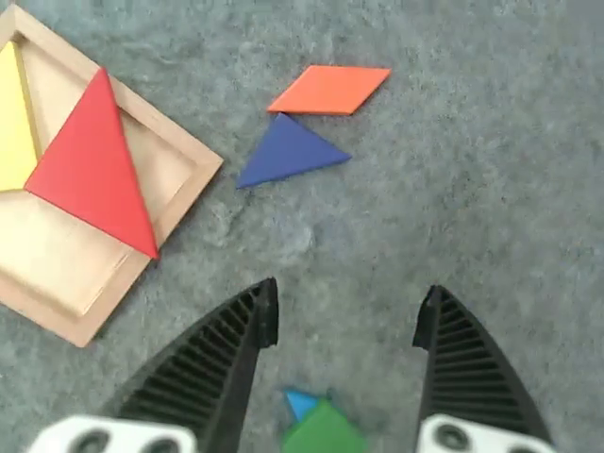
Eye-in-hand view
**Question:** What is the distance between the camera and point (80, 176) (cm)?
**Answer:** 20 centimeters.

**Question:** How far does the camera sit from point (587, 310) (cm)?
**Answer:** 29 centimeters.

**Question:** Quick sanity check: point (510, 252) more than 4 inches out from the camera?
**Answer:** Yes.

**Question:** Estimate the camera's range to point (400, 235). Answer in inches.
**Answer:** 10 inches.

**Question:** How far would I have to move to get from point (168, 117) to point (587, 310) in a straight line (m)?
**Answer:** 0.29 meters.

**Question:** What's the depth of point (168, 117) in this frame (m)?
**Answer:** 0.22 meters.

